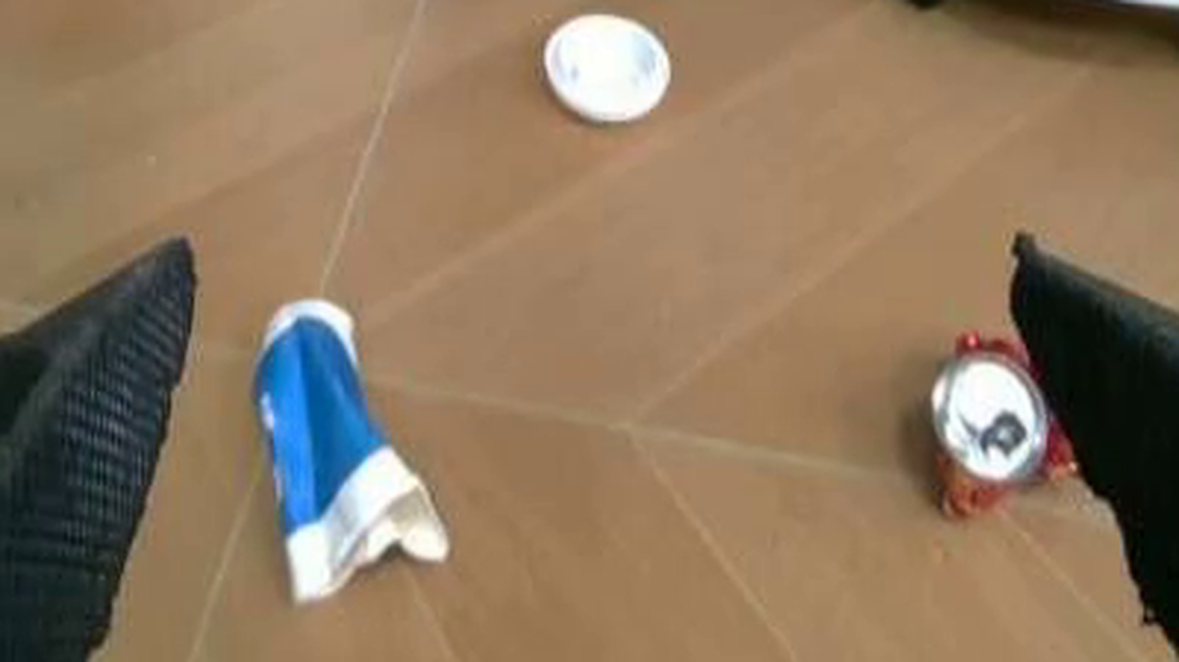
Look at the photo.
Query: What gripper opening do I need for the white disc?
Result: Approximately 9.4 centimetres.
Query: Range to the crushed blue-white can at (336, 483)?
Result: Approximately 47.5 centimetres.
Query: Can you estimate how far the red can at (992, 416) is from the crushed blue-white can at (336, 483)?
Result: Approximately 33.7 centimetres.
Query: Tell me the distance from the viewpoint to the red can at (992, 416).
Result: Approximately 48.2 centimetres.
